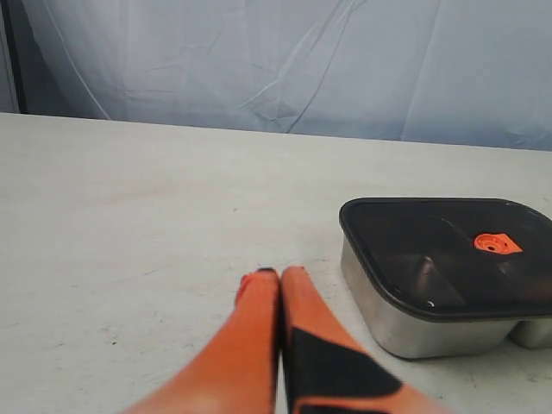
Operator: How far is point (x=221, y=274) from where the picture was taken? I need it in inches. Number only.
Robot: 15.1
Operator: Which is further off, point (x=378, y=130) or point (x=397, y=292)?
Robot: point (x=378, y=130)
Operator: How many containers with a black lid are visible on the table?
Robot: One container
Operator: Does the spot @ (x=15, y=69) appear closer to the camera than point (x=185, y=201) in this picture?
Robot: No.
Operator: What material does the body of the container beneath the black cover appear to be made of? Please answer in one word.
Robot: Metal
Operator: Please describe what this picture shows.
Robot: The picture shows a pale tabletop with a silver container with a black lid on the right, orange and black gripper fingers in the foreground with a small red object partly hidden behind them, and a translucent sheet hanging in the background.
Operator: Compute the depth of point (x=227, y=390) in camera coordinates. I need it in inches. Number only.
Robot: 2.5
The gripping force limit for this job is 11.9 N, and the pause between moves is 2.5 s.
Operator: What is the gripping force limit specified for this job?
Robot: 11.9 N
